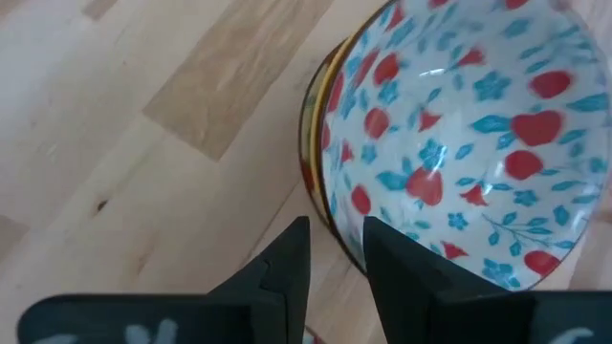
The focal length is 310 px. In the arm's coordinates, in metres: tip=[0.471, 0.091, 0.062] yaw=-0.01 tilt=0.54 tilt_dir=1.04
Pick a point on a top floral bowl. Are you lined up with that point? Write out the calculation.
Top floral bowl: pixel (469, 122)
Going straight down, the gripper lands at: (338, 228)
Gap right in the picture ≈ 0.072 m
Gap up in the picture ≈ 0.048 m
Picture right, in the arm's axes = (cos(yaw), sin(yaw)) = (cos(-0.01), sin(-0.01)) = (1.000, -0.010)
Picture up, in the arm's axes = (-sin(yaw), cos(yaw)) = (0.010, 1.000)
Move = gap right · picture right + gap up · picture up = 0.072 · (1.000, -0.010) + 0.048 · (0.010, 1.000) = (0.072, 0.047) m
New position = tip + move = (0.471, 0.091) + (0.072, 0.047) = (0.543, 0.138) m
Length of the move = √(0.072² + 0.047²) = 0.086 m
Lined up (within 0.02 m)? 0.086 ≥ 0.02, so no
